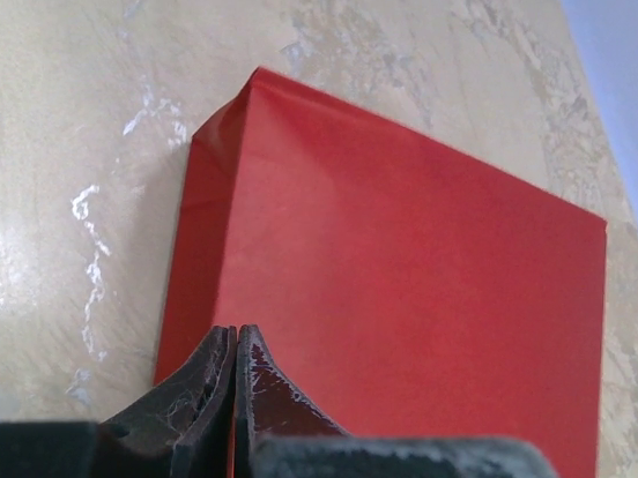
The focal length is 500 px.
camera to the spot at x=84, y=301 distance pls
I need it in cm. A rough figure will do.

22

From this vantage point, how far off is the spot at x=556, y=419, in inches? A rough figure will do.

11

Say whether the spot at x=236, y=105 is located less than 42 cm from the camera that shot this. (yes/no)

Yes.

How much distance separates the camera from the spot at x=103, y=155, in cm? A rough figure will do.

24

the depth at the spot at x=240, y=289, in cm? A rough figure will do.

19

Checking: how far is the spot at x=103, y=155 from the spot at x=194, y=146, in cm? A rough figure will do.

5

